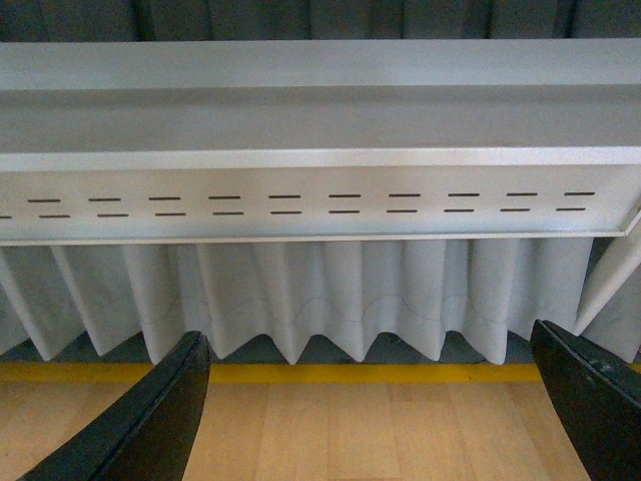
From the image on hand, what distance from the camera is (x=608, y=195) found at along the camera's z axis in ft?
2.001

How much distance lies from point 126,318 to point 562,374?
31.76 inches

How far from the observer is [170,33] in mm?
518

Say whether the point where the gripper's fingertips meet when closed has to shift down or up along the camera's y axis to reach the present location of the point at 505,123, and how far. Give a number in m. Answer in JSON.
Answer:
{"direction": "up", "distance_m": 0.174}

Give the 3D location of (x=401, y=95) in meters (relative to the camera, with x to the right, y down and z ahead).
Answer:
(0.101, -0.188, 0.500)

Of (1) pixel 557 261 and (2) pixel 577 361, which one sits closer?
(2) pixel 577 361

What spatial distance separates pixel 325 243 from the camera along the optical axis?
2.334ft

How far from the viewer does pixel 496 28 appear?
50.8 cm

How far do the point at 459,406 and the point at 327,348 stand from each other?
26.3cm

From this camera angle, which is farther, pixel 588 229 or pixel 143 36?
pixel 588 229

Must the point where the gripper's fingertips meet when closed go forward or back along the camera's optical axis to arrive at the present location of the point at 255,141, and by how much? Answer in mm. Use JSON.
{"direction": "forward", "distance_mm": 391}

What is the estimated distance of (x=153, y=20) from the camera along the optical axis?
518 mm

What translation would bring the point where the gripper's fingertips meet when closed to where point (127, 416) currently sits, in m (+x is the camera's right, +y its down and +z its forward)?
(-0.043, 0.008, -0.029)

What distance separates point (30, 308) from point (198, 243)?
326 millimetres

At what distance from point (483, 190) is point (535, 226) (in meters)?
0.146

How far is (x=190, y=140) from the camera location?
1.581 ft

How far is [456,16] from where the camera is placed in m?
0.512

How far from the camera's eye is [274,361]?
0.775m

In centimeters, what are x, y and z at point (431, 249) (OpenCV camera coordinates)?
(19.7, 0.7, 71.5)

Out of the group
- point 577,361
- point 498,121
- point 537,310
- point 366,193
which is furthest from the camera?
point 537,310

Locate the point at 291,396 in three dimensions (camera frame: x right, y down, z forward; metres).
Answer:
(-0.054, 0.280, 0.737)

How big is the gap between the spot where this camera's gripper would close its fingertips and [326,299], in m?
0.655

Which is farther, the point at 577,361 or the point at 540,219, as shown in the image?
the point at 540,219

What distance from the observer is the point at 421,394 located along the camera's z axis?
737mm

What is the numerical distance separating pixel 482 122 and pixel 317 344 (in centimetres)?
49.5

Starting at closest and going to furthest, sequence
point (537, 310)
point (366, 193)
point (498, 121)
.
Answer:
point (498, 121)
point (366, 193)
point (537, 310)

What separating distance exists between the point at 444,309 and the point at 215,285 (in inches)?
16.55
